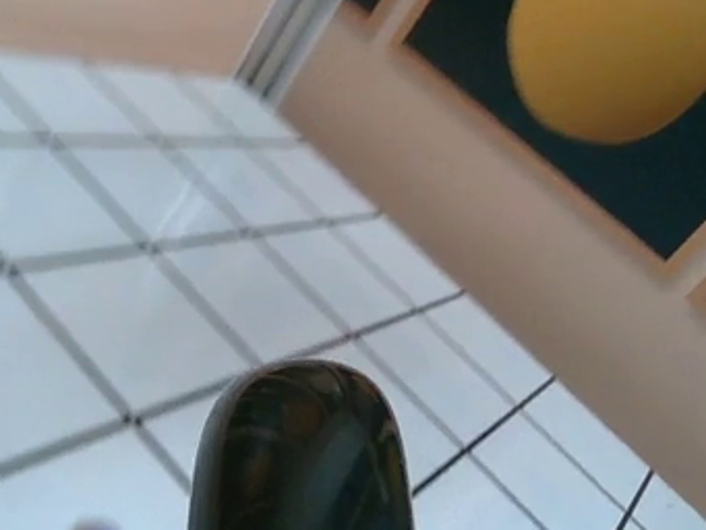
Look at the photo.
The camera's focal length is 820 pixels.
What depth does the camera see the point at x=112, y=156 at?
52.7 cm.
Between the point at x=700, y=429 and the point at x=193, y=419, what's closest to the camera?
The point at x=193, y=419.
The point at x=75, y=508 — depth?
29.8 cm.
